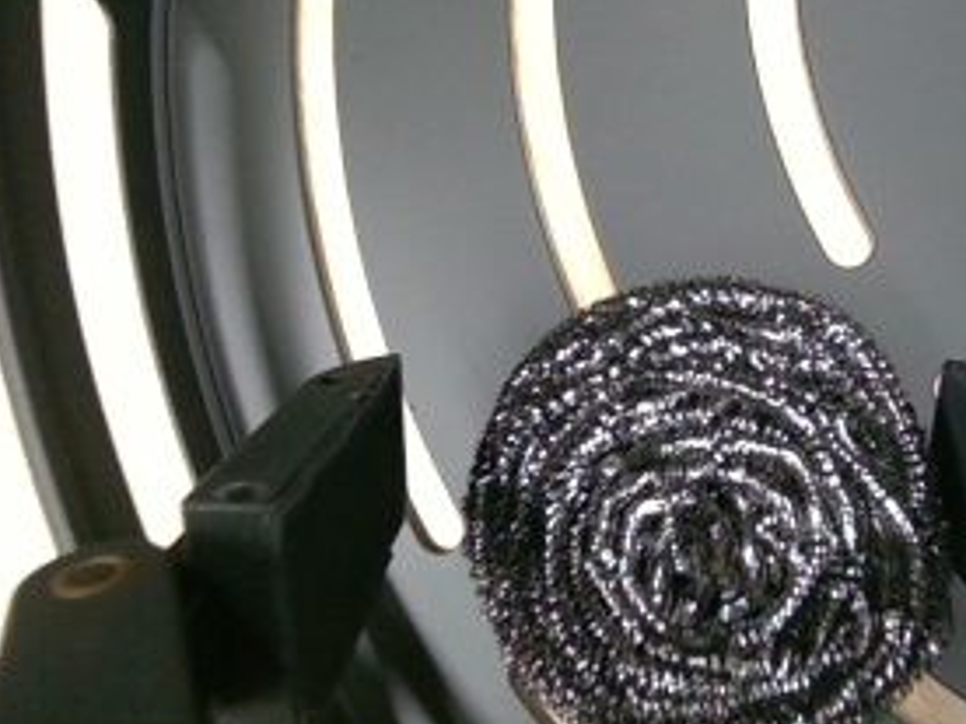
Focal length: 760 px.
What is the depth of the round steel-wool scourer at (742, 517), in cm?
7.6
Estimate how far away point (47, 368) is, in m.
0.099
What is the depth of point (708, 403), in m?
0.080
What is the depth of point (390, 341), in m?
0.130
